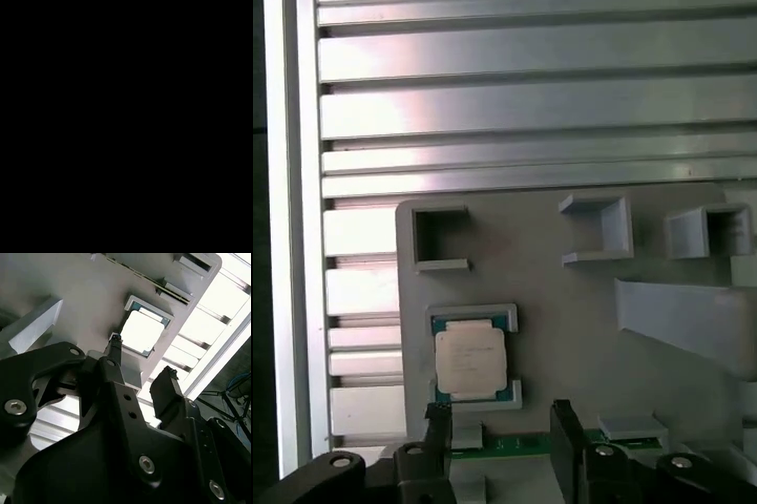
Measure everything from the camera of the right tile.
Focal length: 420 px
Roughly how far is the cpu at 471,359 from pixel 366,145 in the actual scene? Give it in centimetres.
16.0

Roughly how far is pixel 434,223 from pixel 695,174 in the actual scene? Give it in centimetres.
17.9

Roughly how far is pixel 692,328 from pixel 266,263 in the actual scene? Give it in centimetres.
115.9

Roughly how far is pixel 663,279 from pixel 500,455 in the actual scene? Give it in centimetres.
15.2

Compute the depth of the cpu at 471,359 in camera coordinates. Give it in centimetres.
25.4

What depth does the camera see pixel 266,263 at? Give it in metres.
1.086

